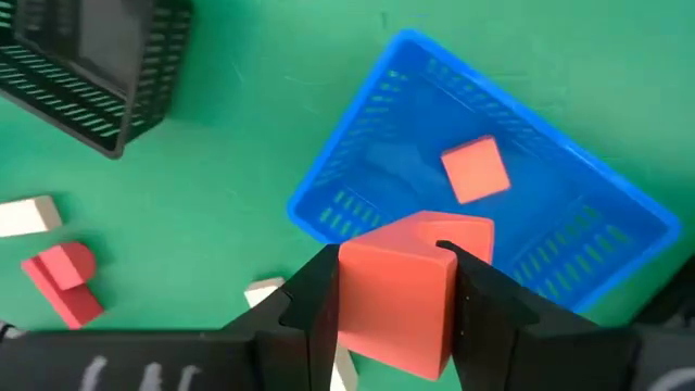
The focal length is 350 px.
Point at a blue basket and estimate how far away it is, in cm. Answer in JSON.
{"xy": [582, 227], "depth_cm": 21.0}
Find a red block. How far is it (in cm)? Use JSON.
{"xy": [396, 269], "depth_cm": 9.2}
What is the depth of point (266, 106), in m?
0.239
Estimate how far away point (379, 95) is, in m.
0.182
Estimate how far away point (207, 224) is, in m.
0.282
